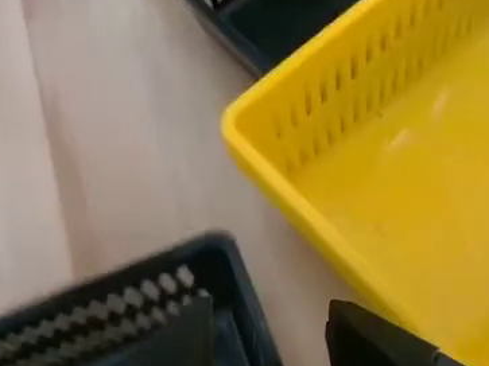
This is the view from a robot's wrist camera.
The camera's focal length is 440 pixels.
Image-space vertical direction of the black basket at (2,363) relative to the yellow basket at (447,136): up or down? down
Relative to the black basket at (2,363), tell me if the yellow basket at (447,136) is right or left in the image. right
would the gripper's fingertips end up short of the yellow basket at (447,136) after going 20cm forward? No
fingertips short of the black basket at (2,363) after moving the gripper 3cm forward? Yes
